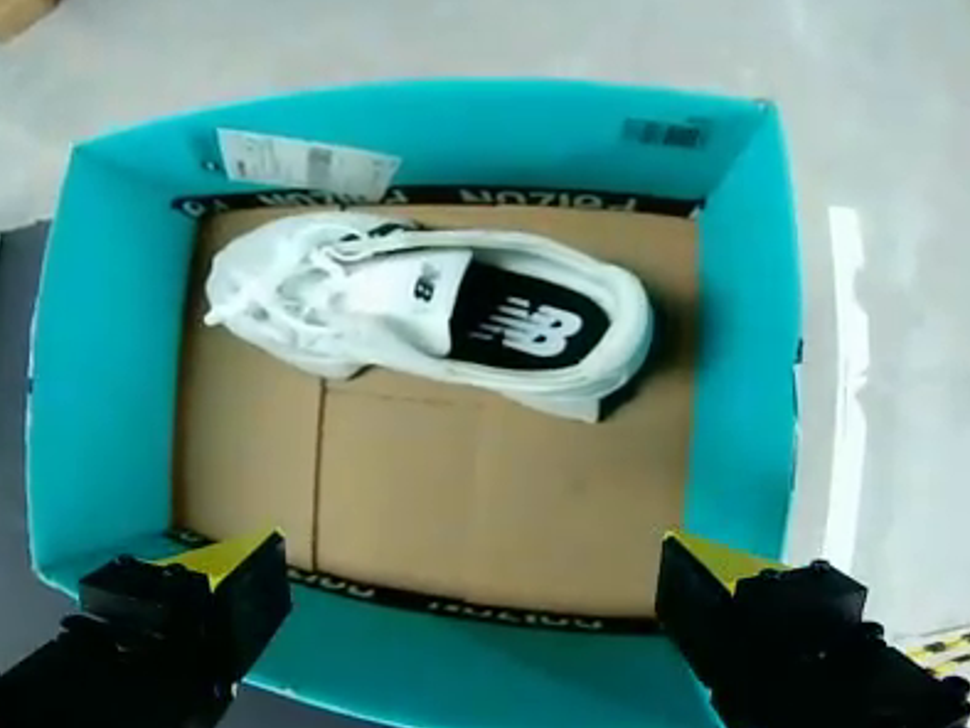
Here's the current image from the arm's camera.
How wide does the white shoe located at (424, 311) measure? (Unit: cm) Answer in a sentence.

For the white shoe located at (424, 311), the width is 7.5 cm.

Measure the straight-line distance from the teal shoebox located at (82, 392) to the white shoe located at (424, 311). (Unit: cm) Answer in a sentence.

From the teal shoebox located at (82, 392) to the white shoe located at (424, 311) it is 24.5 cm.

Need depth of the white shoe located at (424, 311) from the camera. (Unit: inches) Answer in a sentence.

From the lens, the white shoe located at (424, 311) is about 9.7 in away.

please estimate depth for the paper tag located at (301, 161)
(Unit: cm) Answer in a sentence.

From where the picture was taken, the paper tag located at (301, 161) is about 28.5 cm away.

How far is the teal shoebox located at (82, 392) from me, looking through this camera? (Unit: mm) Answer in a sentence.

The estimated depth of the teal shoebox located at (82, 392) from the camera is 276 mm.

